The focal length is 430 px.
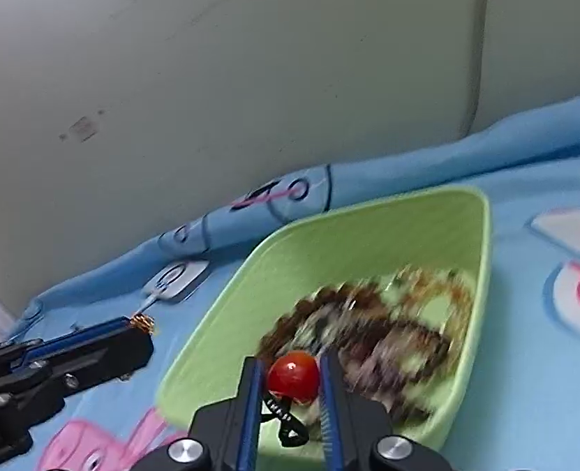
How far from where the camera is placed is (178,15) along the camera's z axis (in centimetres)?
33.8

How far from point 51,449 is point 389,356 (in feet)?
1.10

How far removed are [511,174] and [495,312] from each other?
121mm

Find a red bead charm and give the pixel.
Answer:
[295,373]

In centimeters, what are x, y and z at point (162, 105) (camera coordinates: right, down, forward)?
(-12.6, -13.0, 39.9)

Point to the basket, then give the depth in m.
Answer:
(218,324), 0.270 m

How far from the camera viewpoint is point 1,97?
437 millimetres

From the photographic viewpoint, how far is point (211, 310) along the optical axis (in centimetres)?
27.0

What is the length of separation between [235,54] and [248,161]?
108 millimetres

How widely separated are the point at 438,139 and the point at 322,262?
5.96 inches

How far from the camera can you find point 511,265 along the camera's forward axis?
23.0 cm

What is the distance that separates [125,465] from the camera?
0.866ft

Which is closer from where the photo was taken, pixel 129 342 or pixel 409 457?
pixel 409 457

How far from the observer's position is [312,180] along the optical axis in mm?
376

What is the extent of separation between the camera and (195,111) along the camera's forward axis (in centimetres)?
39.4

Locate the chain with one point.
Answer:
(142, 322)

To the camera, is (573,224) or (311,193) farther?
(311,193)

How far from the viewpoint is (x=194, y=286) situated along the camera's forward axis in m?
0.44

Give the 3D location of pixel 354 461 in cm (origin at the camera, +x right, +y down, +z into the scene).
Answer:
(1.2, 4.2, 7.2)

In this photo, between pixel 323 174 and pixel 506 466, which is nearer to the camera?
pixel 506 466
